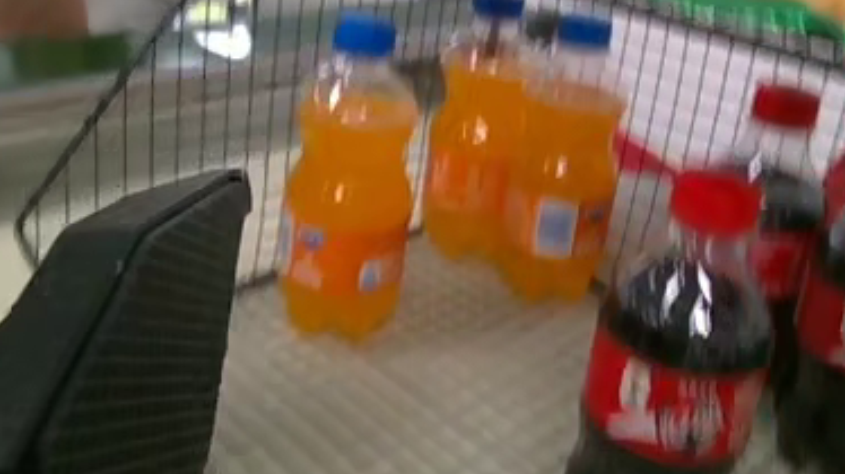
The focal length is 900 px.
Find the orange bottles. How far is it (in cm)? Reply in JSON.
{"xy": [349, 177], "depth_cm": 42.3}
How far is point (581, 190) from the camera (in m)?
0.484
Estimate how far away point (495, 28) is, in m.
0.516
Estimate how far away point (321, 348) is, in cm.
41.6
